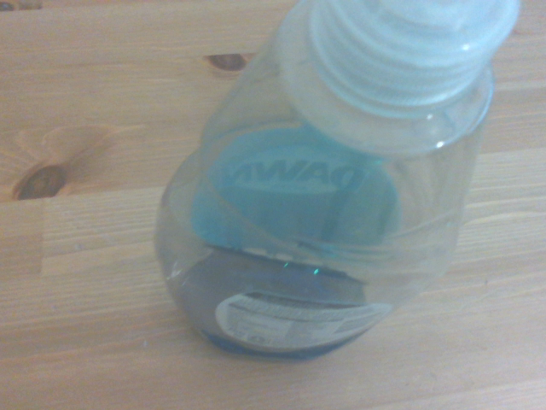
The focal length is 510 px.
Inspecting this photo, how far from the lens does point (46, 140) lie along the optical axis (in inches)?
12.17

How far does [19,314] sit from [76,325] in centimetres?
3.0

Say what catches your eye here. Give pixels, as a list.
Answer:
- cap (401, 51)

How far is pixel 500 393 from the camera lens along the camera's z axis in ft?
0.89

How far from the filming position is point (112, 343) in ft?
0.88

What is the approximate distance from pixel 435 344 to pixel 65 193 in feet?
0.73

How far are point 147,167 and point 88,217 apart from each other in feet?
0.14

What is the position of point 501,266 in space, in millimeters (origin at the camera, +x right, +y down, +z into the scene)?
(133, 32, 300)

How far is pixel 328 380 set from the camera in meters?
0.27

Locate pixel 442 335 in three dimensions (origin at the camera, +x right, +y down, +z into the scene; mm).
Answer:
(93, 67, 282)

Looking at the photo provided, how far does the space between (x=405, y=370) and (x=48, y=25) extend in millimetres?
304

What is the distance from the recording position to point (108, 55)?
334 millimetres

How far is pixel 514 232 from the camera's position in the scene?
0.31 metres

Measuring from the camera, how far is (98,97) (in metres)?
0.32

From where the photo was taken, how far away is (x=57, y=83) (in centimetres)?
32.4
